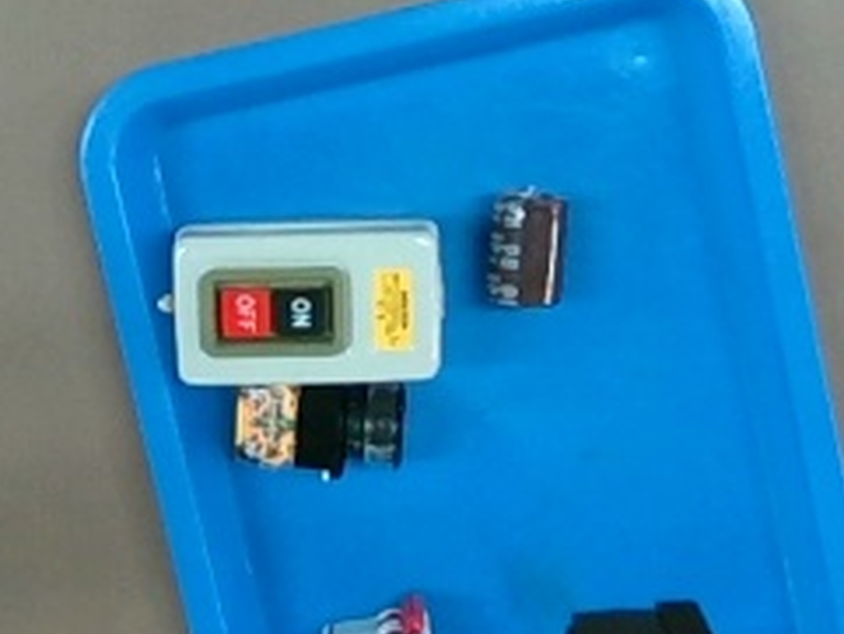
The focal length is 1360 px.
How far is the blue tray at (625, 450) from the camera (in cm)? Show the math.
Real span ≈ 25.8 cm
Edges: (160, 493), (812, 345)
Span in the image = sqrt((812 - 160)^2 + (493 - 345)^2) = 669 px
Depth = focal length * real span / span in the image = 1360 * 25.8 / 669 = 52.4 cm
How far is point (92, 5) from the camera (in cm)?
54.6
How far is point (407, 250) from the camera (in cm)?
49.9
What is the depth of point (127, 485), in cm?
56.0
